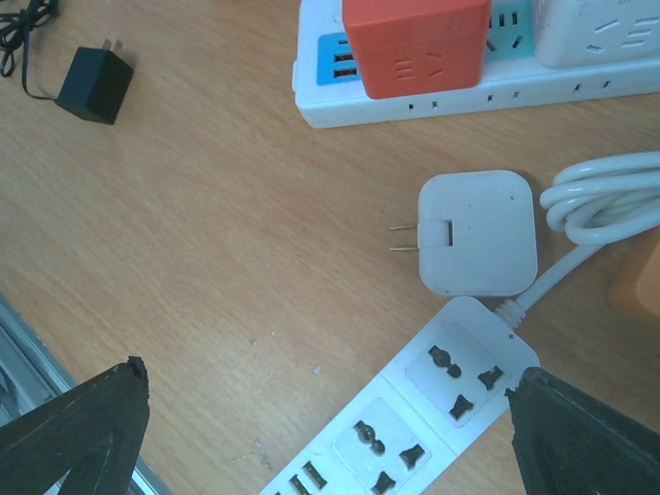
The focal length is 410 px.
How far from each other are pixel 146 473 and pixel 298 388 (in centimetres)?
11.1

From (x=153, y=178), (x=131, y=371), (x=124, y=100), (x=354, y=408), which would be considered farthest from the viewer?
(x=124, y=100)

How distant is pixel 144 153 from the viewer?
0.296m

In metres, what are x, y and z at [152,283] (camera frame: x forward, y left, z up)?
(0.271, 0.117, -0.026)

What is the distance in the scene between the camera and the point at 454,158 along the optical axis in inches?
9.10

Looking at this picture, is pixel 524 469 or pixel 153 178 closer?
pixel 524 469

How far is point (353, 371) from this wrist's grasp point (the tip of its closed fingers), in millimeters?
133

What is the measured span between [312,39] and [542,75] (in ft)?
0.420

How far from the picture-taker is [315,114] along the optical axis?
0.790 ft

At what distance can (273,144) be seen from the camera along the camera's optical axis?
267mm

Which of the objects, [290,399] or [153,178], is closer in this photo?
[290,399]

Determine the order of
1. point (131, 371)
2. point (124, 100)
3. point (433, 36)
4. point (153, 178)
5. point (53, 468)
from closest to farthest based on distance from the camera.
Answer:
point (53, 468) < point (131, 371) < point (433, 36) < point (153, 178) < point (124, 100)

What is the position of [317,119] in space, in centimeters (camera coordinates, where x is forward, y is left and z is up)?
(24.5, 0.6, 7.6)

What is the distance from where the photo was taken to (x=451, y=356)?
0.600 feet

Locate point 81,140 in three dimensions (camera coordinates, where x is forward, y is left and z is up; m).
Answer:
(0.317, 0.193, 0.082)

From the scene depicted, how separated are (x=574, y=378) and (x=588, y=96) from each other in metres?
0.145

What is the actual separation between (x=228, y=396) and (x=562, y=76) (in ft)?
0.816

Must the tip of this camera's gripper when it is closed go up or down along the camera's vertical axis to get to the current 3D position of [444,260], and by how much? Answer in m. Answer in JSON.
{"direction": "up", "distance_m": 0.026}

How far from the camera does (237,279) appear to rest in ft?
0.833

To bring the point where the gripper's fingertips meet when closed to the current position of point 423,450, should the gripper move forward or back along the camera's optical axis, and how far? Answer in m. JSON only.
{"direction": "forward", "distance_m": 0.083}

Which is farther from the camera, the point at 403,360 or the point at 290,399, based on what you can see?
the point at 290,399

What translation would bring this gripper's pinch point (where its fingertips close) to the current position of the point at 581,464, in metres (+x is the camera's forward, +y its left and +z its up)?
(-0.026, -0.043, -0.004)

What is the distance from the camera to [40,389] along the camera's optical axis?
27.7 centimetres

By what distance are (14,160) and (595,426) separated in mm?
417

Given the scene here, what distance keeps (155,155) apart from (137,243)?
6.6cm

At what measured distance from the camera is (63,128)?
1.068 feet

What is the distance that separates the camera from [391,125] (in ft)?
0.808
